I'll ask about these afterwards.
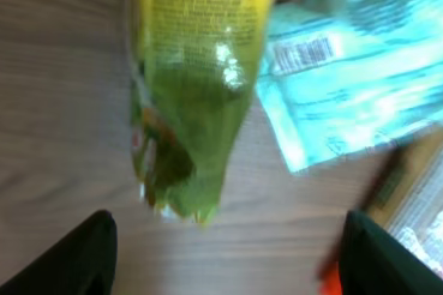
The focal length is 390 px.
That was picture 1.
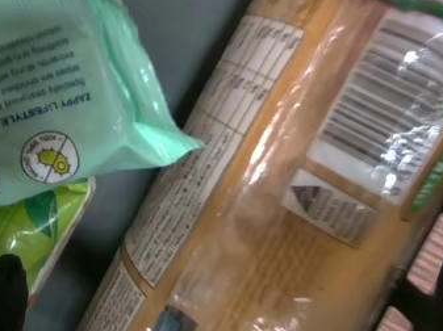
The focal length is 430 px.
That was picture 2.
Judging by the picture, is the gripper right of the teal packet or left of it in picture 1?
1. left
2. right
1. left
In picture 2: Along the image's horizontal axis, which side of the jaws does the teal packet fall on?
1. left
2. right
1. left
